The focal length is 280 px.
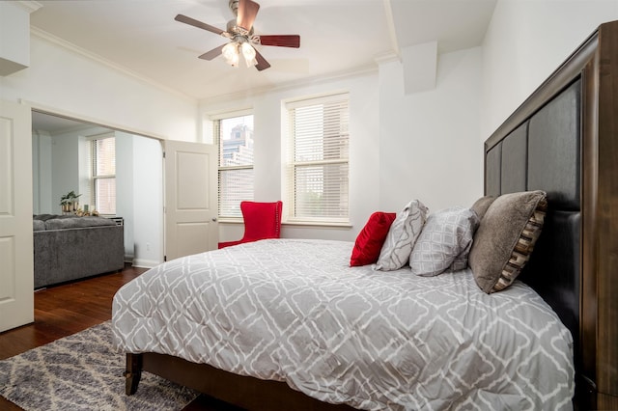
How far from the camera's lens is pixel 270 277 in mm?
1343

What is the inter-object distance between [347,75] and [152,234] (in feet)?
13.2

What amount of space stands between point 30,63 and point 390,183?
3.81 meters

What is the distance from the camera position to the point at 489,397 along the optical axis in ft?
2.84

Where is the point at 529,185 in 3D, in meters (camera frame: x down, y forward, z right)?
(-0.09, 1.28, 1.00)

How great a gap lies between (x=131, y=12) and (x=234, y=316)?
2870 millimetres

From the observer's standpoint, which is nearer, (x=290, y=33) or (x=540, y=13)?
(x=540, y=13)

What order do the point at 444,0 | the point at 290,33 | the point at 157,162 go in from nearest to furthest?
1. the point at 444,0
2. the point at 290,33
3. the point at 157,162

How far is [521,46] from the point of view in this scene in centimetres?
167

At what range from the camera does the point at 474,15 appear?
7.61 ft

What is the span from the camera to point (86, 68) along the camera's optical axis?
10.5 feet

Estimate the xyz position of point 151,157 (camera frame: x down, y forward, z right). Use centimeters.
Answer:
(-81, 477, -268)

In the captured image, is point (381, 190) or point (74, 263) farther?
point (74, 263)

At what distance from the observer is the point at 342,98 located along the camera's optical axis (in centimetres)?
379

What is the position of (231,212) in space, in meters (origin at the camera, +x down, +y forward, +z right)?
(0.12, 4.69, -1.30)

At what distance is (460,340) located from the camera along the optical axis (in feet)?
2.93

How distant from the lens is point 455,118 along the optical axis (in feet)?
9.53

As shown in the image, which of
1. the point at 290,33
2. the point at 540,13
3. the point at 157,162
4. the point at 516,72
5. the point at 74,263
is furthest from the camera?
the point at 157,162

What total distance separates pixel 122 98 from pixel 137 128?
1.26ft

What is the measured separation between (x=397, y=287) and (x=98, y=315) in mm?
3006

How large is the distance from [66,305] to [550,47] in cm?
448

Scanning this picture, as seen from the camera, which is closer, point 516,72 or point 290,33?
point 516,72

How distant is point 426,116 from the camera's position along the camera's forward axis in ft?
9.89
